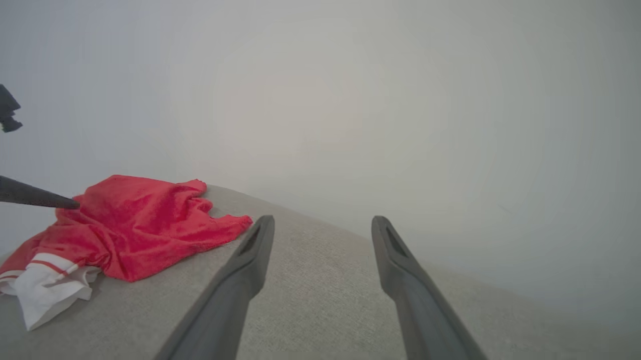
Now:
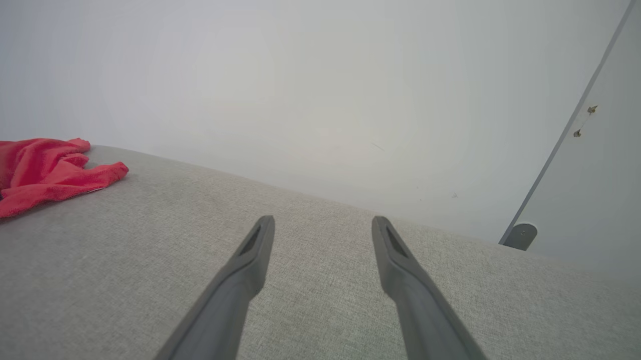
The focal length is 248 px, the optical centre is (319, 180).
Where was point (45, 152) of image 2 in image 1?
[181, 198]
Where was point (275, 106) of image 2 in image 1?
[383, 159]
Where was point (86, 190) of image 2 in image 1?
[218, 243]
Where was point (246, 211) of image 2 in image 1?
[378, 290]
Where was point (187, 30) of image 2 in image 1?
[301, 85]
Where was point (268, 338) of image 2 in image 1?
out of view
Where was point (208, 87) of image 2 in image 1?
[313, 136]
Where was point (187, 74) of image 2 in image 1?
[295, 124]
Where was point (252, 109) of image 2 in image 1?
[356, 159]
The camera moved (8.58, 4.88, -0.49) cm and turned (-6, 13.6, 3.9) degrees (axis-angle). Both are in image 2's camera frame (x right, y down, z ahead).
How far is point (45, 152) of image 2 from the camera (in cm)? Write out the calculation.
Same point in image 1: (181, 198)
Lens distortion: too large to triangulate
Estimated depth ≈ 32.6 cm
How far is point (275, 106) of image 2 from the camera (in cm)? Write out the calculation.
Same point in image 1: (383, 159)
Lens distortion: small
Corrected for the turn = (383, 159) rotated by (6, -13.6, -3.9) degrees = (321, 131)
Parallax in x = 321 - 275 = 46 px
Pixels from centre = 321 - 319 = 2 px
Depth = (focal length × move right - pixels from centre × move ahead) / parallax = (248 × 8.58 - 2 × (-0.49)) / 46 = (2127.84 - (-0.98)) / 46 = 2128.82 / 46 = 46.3 cm
